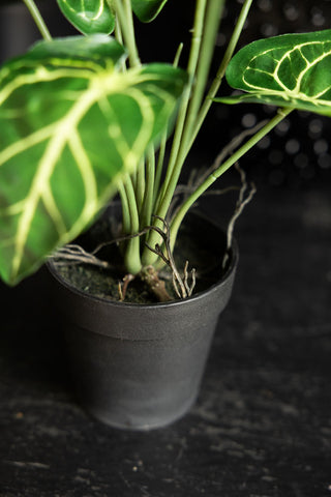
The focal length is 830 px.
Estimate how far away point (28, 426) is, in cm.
57.8
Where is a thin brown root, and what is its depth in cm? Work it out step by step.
Location: (238, 208)
Endpoints: (223, 267), (243, 170)
Span in pixels = √((243 - 223)² + (267 - 170)²) = 99 px
Real span ≈ 6.6 cm
Depth = focal length × real span / span in pixels = 830 × 6.6 / 99 = 55.3 cm
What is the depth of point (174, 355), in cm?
53.5
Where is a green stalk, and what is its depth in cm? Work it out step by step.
Location: (163, 143)
Endpoints: (153, 207), (180, 44)
Span in pixels = √((180 - 153)² + (207 - 44)²) = 165 px
Real span ≈ 10.4 cm
Depth = focal length × real span / span in pixels = 830 × 10.4 / 165 = 52.3 cm
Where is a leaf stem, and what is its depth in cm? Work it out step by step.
Location: (223, 169)
Endpoints: (171, 239), (288, 108)
Span in pixels = √((288 - 171)² + (239 - 108)²) = 176 px
Real span ≈ 10.1 cm
Depth = focal length × real span / span in pixels = 830 × 10.1 / 176 = 47.6 cm
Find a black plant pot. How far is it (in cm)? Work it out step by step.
Location: (141, 350)
Endpoints: (77, 385), (230, 294)
Span in pixels = √((230 - 77)² + (385 - 294)²) = 178 px
Real span ≈ 11.5 cm
Depth = focal length × real span / span in pixels = 830 × 11.5 / 178 = 53.6 cm
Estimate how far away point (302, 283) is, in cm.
72.2
